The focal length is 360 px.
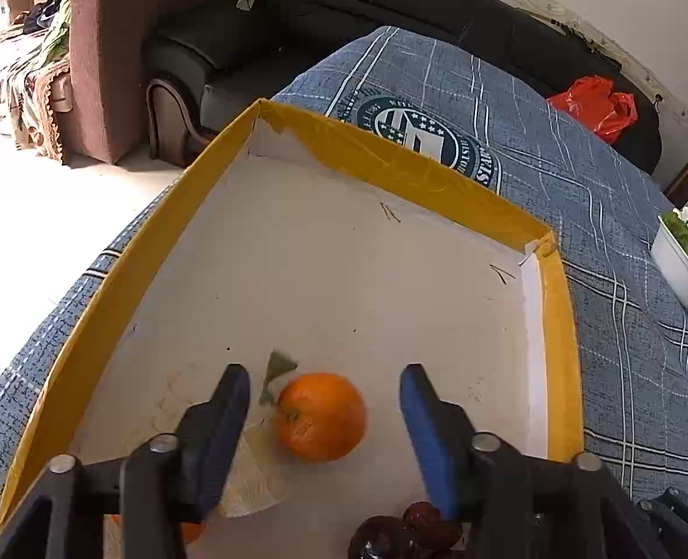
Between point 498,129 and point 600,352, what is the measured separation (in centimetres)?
28.6

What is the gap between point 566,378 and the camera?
17.4 cm

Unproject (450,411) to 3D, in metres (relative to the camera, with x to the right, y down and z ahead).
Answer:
(0.029, 0.036, 0.092)

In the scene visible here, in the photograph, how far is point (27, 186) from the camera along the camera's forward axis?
101.8cm

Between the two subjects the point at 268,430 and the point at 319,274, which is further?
the point at 319,274

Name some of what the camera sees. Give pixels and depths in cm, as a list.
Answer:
- yellow-rimmed tray (556, 328): 19.8 cm
- leafy orange (321, 416): 12.6 cm

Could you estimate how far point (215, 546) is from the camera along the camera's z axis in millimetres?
111

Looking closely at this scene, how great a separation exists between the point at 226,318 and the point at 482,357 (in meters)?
0.148

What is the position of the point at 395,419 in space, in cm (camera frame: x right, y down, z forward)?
(2.6, 6.9, 16.8)

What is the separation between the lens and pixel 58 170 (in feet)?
3.596

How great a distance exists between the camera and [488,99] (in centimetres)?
43.8

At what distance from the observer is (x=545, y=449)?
0.165m

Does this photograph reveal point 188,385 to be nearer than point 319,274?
Yes

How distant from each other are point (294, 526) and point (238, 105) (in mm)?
1120

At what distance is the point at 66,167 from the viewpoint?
1115 mm

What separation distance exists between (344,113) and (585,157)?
0.415 metres

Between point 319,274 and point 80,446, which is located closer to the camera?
point 80,446

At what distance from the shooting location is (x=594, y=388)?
22.0cm
